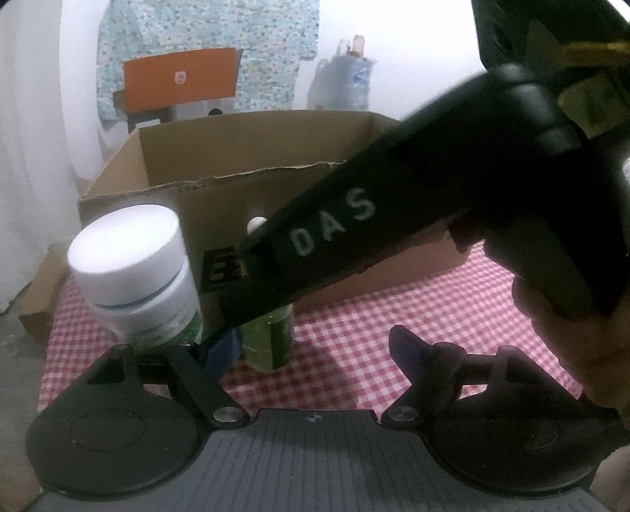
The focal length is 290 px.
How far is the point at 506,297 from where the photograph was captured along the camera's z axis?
0.238m

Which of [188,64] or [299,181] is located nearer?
[299,181]

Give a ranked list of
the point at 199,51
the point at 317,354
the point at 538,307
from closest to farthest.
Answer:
the point at 538,307
the point at 317,354
the point at 199,51

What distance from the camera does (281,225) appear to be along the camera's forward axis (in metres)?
0.062

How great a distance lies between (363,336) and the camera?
0.200 m

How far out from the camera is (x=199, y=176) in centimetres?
31.9

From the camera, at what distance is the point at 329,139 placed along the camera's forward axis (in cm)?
36.0

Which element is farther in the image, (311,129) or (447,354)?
(311,129)

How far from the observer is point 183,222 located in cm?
13.5

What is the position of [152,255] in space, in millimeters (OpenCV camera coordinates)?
(-58, -2, 93)

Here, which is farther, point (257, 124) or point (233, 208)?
point (257, 124)

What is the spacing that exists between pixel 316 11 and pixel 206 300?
1909 mm

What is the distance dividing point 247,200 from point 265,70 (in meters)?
1.719

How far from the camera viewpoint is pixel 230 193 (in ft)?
0.451

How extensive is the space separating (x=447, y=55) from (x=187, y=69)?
77.08 inches

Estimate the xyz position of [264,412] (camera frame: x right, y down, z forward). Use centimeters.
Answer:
(-1.3, 3.7, 6.4)

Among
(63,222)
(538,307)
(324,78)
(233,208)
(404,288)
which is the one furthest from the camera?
(324,78)

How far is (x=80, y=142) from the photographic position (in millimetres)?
956

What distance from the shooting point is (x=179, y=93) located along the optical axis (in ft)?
2.826

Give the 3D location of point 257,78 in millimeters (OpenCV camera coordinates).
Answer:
(-352, -1057, 1469)

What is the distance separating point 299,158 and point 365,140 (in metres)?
0.097

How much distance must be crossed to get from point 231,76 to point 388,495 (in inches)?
46.53

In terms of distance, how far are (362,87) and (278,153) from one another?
4.995ft
